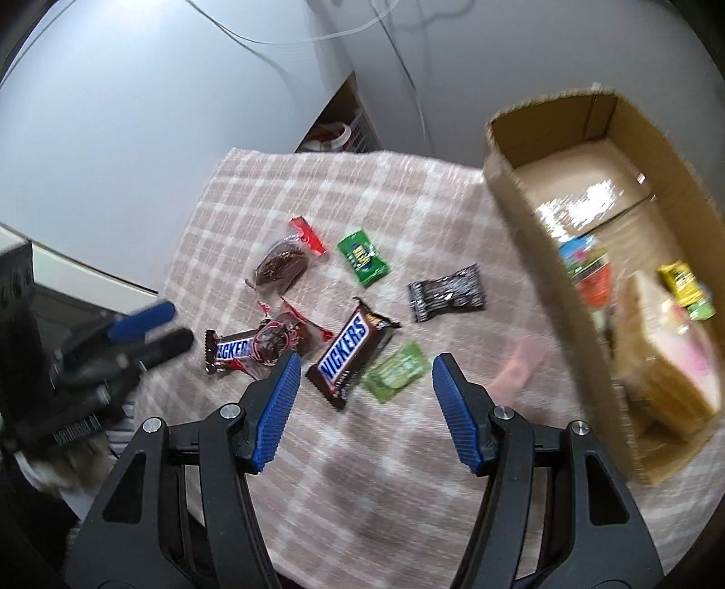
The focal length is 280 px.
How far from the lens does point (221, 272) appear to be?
0.269 meters

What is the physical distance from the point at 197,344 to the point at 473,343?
10.32 inches

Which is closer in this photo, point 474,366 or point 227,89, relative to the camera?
point 474,366

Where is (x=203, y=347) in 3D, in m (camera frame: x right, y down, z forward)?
(-0.165, 0.063, 0.248)

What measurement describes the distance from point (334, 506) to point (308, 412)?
0.265ft

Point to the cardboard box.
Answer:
[535,254]

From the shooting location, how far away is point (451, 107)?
20.84 inches

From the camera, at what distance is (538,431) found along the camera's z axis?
6.2cm

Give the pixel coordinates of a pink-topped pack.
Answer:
(671,363)

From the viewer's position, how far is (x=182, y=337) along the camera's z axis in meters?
0.144

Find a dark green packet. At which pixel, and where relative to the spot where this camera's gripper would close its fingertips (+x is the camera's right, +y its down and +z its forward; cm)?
[363, 257], offset (-0.2, -5.8, 8.1)

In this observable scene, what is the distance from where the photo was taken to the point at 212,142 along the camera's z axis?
32.4 cm

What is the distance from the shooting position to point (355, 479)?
0.548 feet

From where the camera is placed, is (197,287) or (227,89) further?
(227,89)

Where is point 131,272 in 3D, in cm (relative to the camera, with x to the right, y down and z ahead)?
(-30.8, -1.8, 27.4)

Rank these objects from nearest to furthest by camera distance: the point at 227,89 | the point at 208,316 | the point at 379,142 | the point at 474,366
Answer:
the point at 474,366 → the point at 208,316 → the point at 227,89 → the point at 379,142

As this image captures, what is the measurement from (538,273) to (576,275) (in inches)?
1.25

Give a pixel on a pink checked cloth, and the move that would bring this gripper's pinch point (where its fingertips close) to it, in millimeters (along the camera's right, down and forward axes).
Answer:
[354, 490], offset (-8, 112, 35)

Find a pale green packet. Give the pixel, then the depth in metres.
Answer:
(397, 372), 0.179 metres

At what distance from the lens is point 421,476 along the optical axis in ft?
0.507

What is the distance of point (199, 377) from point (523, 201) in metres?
0.312

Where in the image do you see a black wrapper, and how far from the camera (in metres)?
(447, 292), 0.177 metres

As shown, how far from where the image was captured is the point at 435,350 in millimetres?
179
